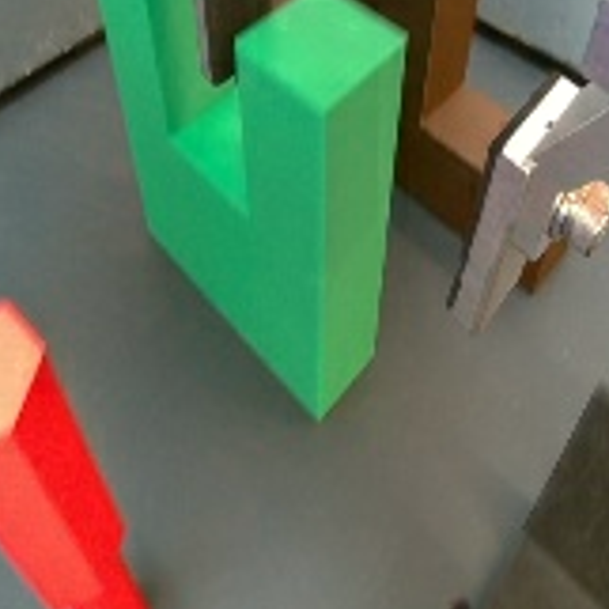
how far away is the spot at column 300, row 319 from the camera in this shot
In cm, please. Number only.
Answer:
18.2
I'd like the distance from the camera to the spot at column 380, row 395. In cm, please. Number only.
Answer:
21.2
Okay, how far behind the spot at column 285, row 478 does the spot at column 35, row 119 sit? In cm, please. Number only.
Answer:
9.1
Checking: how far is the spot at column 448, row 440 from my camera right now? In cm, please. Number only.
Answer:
20.3
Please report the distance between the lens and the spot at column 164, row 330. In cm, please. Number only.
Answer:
22.7
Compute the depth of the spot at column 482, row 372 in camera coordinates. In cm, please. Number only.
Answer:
21.6
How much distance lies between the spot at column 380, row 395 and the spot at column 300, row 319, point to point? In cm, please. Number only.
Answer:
4.6
